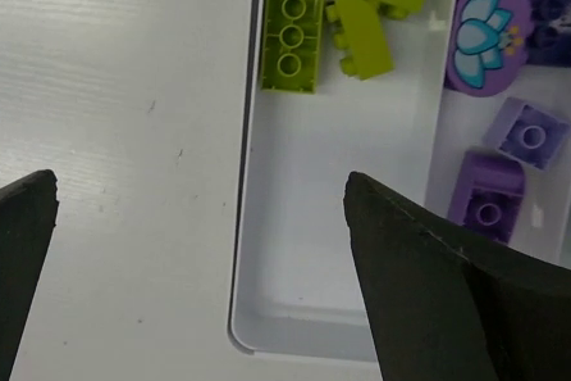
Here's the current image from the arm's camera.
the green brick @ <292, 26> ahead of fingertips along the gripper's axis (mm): 140
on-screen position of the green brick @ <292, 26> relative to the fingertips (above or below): above
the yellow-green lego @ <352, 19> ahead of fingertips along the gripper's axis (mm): 133
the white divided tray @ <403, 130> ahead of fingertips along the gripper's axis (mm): 113
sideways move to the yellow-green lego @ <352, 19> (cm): 7.8 right
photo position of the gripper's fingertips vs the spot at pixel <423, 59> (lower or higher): lower
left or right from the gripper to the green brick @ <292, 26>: right
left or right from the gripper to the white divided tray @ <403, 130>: right
